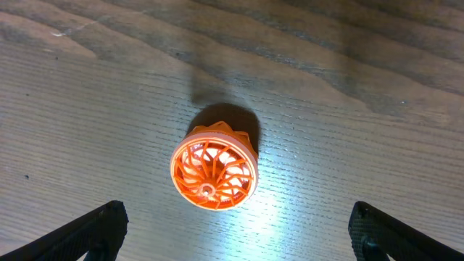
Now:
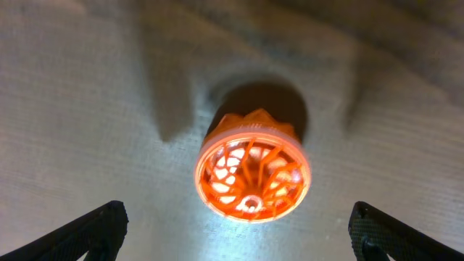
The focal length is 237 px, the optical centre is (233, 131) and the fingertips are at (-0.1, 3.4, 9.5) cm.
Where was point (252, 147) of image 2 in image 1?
[209, 147]
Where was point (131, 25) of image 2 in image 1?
[126, 64]
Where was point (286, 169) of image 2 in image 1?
[236, 164]
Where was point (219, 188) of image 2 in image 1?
[188, 181]
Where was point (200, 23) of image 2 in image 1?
[171, 60]
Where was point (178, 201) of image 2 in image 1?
[167, 198]
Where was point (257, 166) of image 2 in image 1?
[212, 161]
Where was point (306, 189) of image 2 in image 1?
[254, 181]
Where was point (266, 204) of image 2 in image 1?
[221, 191]
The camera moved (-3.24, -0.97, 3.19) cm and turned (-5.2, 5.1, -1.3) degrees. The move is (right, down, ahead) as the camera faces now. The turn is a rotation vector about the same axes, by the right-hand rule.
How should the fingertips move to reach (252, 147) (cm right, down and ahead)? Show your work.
Same point in image 1: (209, 147)
Lens distortion: small
Corrected for the turn = (209, 147) rotated by (5.2, -5.1, 1.3) degrees = (187, 125)
Parallax in x = 187 - 252 = -65 px
Pixels from centre = 187 - 233 = -46 px
Depth = (focal length * move right - pixels from centre * move ahead) / parallax = (237 * (-3.24) - (-46) * 3.19) / (-65) = (-767.88 - (-146.74)) / (-65) = -621.14 / (-65) = 9.6 cm
Right of the camera = (x - centre x) * depth / focal length = (252 - 233) * 9.6 / 237 = 0.8 cm
Down from the camera = (y - centre y) * depth / focal length = (147 - 131) * 9.6 / 237 = 0.6 cm
Offset = (right, down, depth) - fingertips = (0.8, 0.6, 9.6) - (-0.1, 3.4, 9.5) = (0.9, -2.8, 0.1) cm
Would the fingertips close on that exact spot? no
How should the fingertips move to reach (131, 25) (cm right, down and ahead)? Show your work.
Same point in image 1: (126, 64)
Lens distortion: small
Corrected for the turn = (126, 64) rotated by (5.2, -5.1, 1.3) degrees = (97, 33)
Parallax in x = 97 - 131 = -34 px
Pixels from centre = 97 - 233 = -136 px
Depth = (focal length * move right - pixels from centre * move ahead) / parallax = (237 * (-3.24) - (-136) * 3.19) / (-34) = (-767.88 - (-433.84)) / (-34) = -334.04 / (-34) = 9.8 cm
Right of the camera = (x - centre x) * depth / focal length = (131 - 233) * 9.8 / 237 = -4.2 cm
Down from the camera = (y - centre y) * depth / focal length = (25 - 131) * 9.8 / 237 = -4.4 cm
Offset = (right, down, depth) - fingertips = (-4.2, -4.4, 9.8) - (-0.1, 3.4, 9.5) = (-4.1, -7.8, 0.3) cm
Would the fingertips close on that exact spot? no
